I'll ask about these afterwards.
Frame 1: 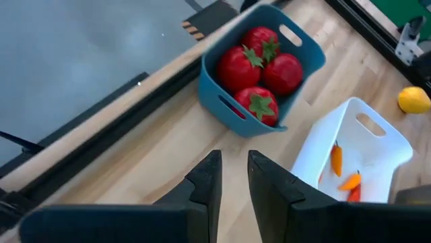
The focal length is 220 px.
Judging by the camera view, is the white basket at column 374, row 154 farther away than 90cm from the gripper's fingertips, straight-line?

no

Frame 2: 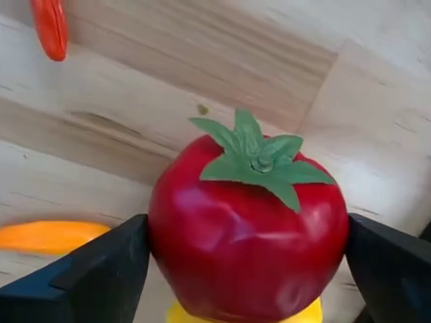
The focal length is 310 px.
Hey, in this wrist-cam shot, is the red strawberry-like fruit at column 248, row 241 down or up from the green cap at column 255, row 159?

down

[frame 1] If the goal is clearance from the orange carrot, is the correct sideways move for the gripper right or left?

left

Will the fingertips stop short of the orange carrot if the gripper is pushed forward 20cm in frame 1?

yes

